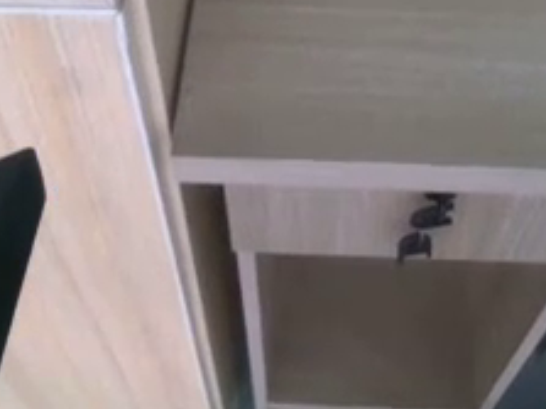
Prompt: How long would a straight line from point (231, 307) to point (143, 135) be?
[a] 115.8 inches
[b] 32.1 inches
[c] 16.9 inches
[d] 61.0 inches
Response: [c]

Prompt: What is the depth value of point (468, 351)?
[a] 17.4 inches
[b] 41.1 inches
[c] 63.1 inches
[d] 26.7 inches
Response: [b]

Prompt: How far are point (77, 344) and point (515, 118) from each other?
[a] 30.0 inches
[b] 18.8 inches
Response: [b]

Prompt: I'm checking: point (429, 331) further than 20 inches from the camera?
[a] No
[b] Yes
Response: [b]

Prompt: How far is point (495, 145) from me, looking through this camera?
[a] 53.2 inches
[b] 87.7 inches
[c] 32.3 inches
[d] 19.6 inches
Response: [d]

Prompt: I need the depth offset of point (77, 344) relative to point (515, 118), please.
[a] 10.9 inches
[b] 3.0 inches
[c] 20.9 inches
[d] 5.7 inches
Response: [a]

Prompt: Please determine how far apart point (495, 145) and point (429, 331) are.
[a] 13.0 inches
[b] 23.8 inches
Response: [b]

